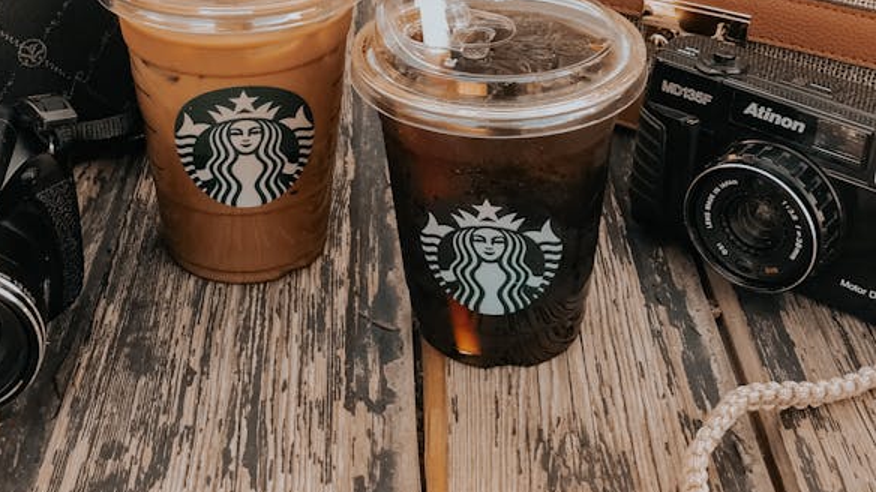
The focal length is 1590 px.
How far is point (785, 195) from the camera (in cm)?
55.0
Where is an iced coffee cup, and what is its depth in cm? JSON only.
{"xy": [239, 72], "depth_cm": 55.6}
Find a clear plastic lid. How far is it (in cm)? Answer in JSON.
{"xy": [500, 60], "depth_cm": 53.3}
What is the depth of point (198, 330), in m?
0.571
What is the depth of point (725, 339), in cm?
56.0
